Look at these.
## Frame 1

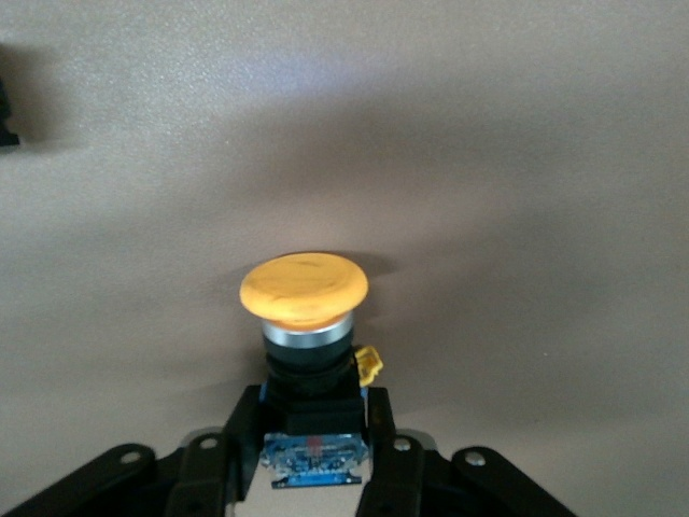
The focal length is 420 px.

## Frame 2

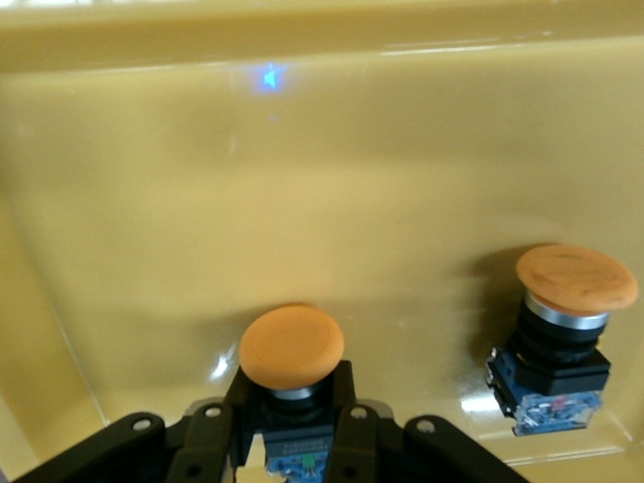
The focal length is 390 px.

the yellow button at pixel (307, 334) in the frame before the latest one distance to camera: 5 inches.
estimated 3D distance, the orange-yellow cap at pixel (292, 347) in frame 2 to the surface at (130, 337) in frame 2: 3 inches.
